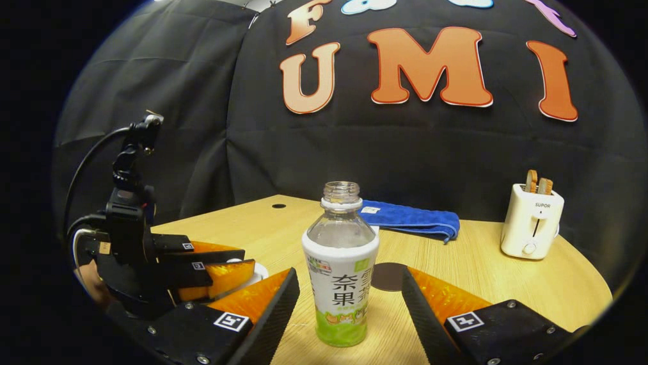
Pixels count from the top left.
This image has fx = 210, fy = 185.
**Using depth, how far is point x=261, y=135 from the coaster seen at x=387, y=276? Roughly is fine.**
~73 cm

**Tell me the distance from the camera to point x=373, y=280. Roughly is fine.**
Somewhere near 29 cm.

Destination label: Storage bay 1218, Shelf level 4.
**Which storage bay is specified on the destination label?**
Storage bay 1218.

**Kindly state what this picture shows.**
The picture shows a wooden table with a bottle, a blue cloth and a white toaster, viewed from a robot's gripper with another robotic arm on the left.

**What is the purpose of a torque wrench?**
A torque wrench is used to tighten a fastener to a specified torque.

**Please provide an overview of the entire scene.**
An open plastic bottle with a white and green label stands on a light wooden table between two gripper fingers with orange parts. Behind it are a folded blue cloth and a white toaster, while a black robotic arm is visible on the left. Large colourful letters are attached to the dark fabric backdrop.

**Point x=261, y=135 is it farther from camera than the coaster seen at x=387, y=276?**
yes

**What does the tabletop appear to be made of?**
The tabletop appears to be made of light-coloured wood.

